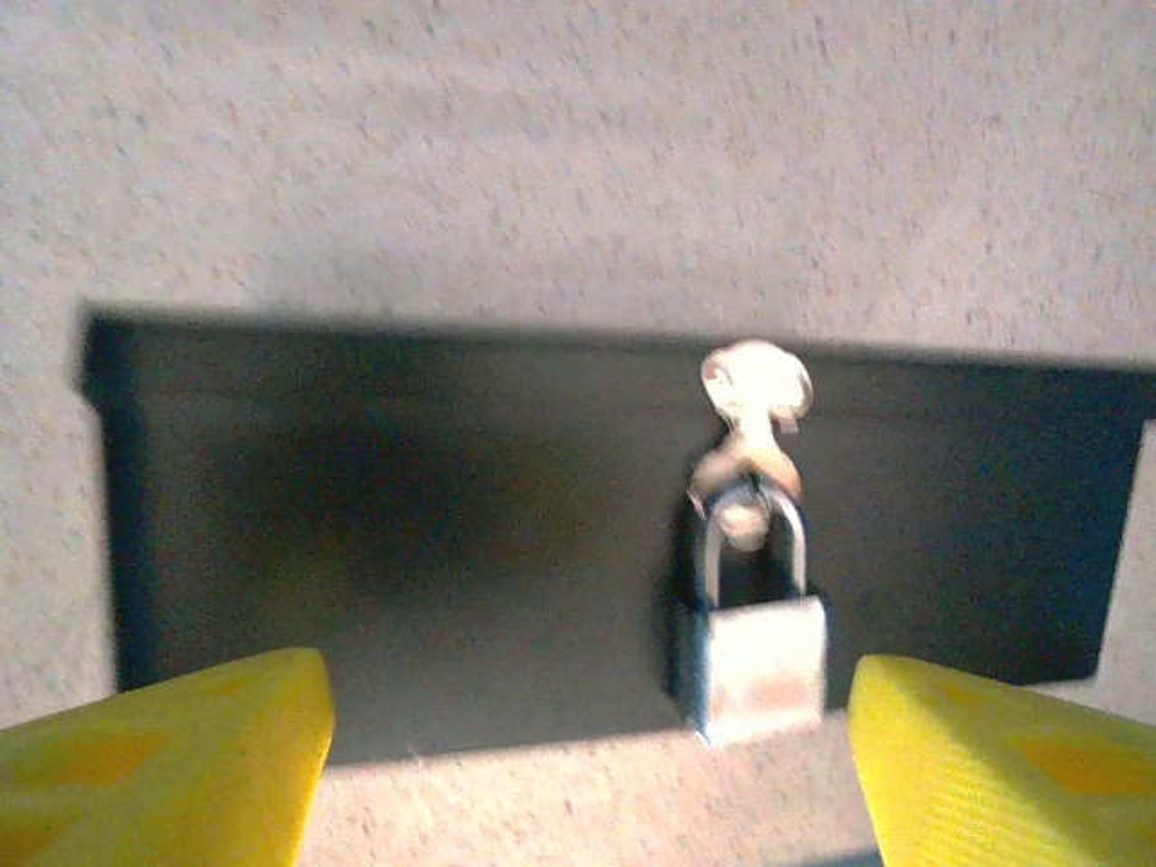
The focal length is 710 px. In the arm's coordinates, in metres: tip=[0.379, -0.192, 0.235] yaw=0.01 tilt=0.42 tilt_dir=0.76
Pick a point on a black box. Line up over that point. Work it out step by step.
Black box: pixel (400, 526)
Spot straight below the gripper: (506, 550)
Error right in the image ≈ -0.021 m
Error up in the image ≈ 0.006 m
Image right, in the arm's axes = (cos(yaw), sin(yaw)) = (cos(0.01), sin(0.01)) = (1.000, 0.010)
Image up, in the arm's axes = (-sin(yaw), cos(yaw)) = (-0.010, 1.000)
Move = error right · image right + error up · image up = -0.021 · (1.000, 0.010) + 0.006 · (-0.010, 1.000) = (-0.021, 0.006) m
Goal = tip + move = (0.379, -0.192) + (-0.021, 0.006) = (0.358, -0.186) m
Distance to move = √((-0.021)² + 0.006²) = 0.022 m
Lined up before the move (within 0.02 m)? 0.022 ≥ 0.02, so no
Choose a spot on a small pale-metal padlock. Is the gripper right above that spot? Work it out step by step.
Small pale-metal padlock: pixel (755, 660)
Spot straight below the gripper: (506, 550)
Error right in the image ≈ 0.046 m
Error up in the image ≈ -0.020 m
Image right, in the arm's axes = (cos(yaw), sin(yaw)) = (cos(0.01), sin(0.01)) = (1.000, 0.010)
Image up, in the arm's axes = (-sin(yaw), cos(yaw)) = (-0.010, 1.000)
Move = error right · image right + error up · image up = 0.046 · (1.000, 0.010) + (-0.020) · (-0.010, 1.000) = (0.046, -0.020) m
Goal = tip + move = (0.379, -0.192) + (0.046, -0.020) = (0.425, -0.212) m
Distance to move = √(0.046² + (-0.020)²) = 0.050 m
Lined up (within 0.02 m)? 0.050 ≥ 0.02, so no
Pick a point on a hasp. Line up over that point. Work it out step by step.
Hasp: pixel (755, 389)
Spot straight below the gripper: (506, 550)
Error right in the image ≈ 0.051 m
Error up in the image ≈ 0.032 m
Image right, in the arm's axes = (cos(yaw), sin(yaw)) = (cos(0.01), sin(0.01)) = (1.000, 0.010)
Image up, in the arm's axes = (-sin(yaw), cos(yaw)) = (-0.010, 1.000)
Move = error right · image right + error up · image up = 0.051 · (1.000, 0.010) + 0.032 · (-0.010, 1.000) = (0.051, 0.033) m
Goal = tip + move = (0.379, -0.192) + (0.051, 0.033) = (0.430, -0.159) m
Distance to move = √(0.051² + 0.033²) = 0.061 m
Lined up before the move (within 0.02 m)? 0.061 ≥ 0.02, so no
